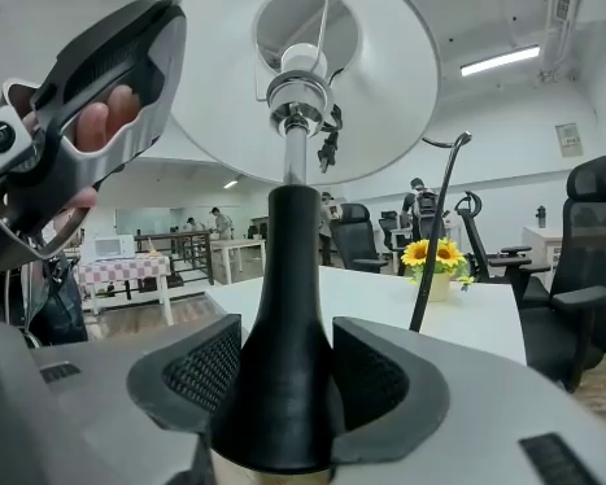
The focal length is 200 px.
* **depth to the sunflower vase @ (x=441, y=262):** 0.47 metres
* **depth to the point at (x=386, y=204):** 4.38 metres
* **the point at (x=426, y=157) camera depth:** 3.45 metres
* **the point at (x=192, y=184) compared to the point at (x=112, y=275), nearer:** the point at (x=112, y=275)
* **the point at (x=408, y=237) z distance from camera:** 3.73 metres
* **the point at (x=192, y=149) depth estimate:** 2.79 metres
* **dist the point at (x=386, y=204) to the sunflower vase @ (x=441, y=262):** 4.32 metres
* **the point at (x=413, y=167) distance from lens:** 3.71 metres
